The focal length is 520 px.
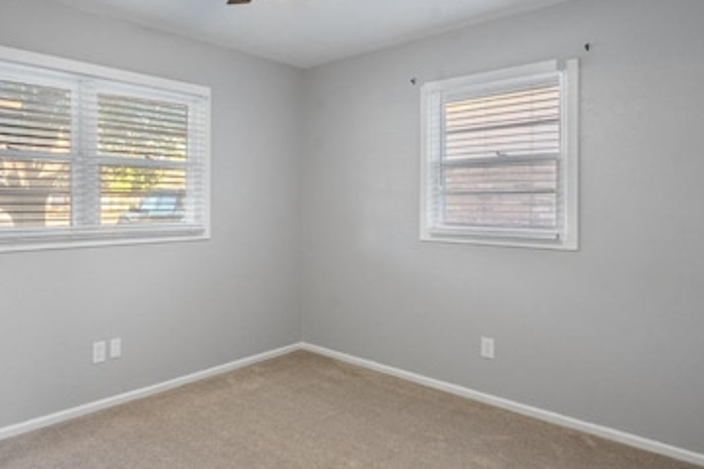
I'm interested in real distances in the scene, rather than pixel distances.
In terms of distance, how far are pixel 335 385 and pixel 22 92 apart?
2795 millimetres

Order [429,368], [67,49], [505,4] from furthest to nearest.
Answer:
[429,368], [505,4], [67,49]

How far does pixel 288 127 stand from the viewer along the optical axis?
4392 millimetres

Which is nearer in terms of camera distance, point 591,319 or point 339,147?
point 591,319

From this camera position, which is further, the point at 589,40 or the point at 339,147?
the point at 339,147

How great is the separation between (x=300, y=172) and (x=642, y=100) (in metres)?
2.46

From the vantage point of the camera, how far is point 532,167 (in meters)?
3.51

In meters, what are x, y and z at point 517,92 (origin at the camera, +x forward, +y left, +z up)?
(3.54, -1.00, 0.91)

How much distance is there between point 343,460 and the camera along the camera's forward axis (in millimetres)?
2763

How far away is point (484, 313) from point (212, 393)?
188 cm

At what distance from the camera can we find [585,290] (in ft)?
11.0

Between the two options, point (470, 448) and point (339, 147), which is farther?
point (339, 147)

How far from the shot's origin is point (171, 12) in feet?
9.92

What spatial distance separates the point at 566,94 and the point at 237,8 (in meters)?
2.02

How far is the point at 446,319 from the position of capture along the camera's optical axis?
385 cm

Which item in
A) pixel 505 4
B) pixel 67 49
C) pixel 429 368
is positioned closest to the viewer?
pixel 67 49

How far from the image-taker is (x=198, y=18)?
10.4ft

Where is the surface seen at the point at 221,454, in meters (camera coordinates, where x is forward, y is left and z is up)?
(2.70, 0.69, -1.13)

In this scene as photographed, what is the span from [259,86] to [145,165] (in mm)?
1242

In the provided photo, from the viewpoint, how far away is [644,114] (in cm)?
312

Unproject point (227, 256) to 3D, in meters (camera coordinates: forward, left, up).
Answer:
(3.94, 0.98, -0.17)

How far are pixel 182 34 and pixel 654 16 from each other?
9.13 feet

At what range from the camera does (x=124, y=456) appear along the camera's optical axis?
8.45 ft
